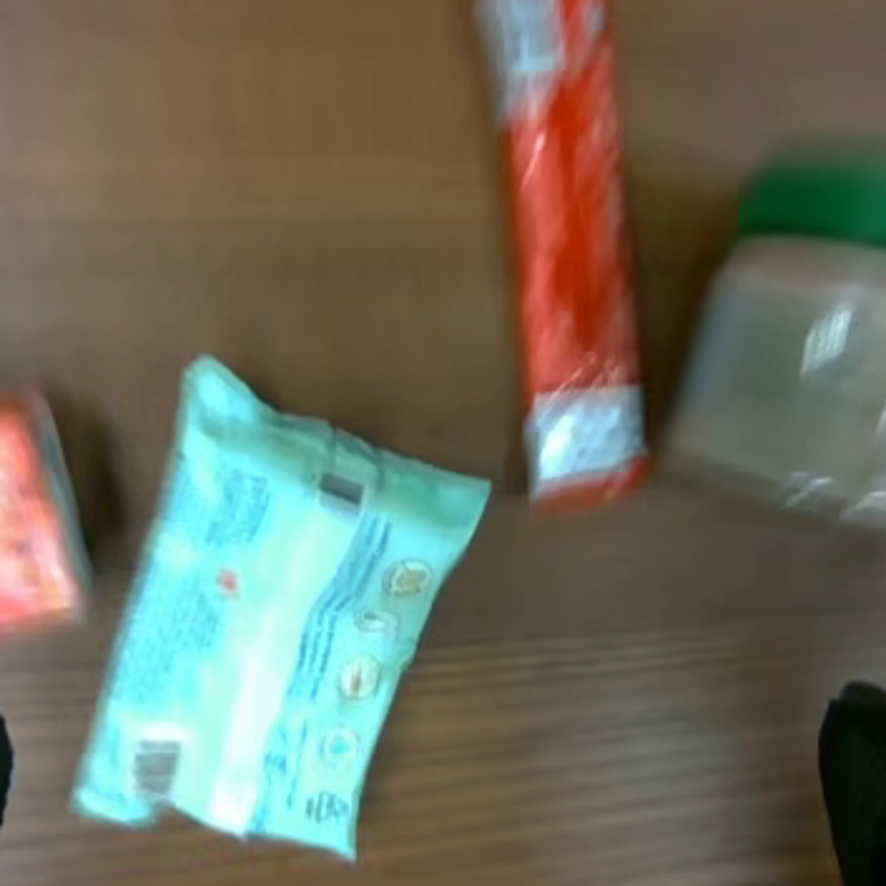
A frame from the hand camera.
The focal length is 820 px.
Q: Which way would a fan aimed from the green packet at 312,528 at the jar push the air, left or right as seen by the camera?
A: right
Q: Suppose the robot spins its wrist half a turn around the camera's viewing axis. Would the green packet at 312,528 then appear right or left of the jar?
A: right
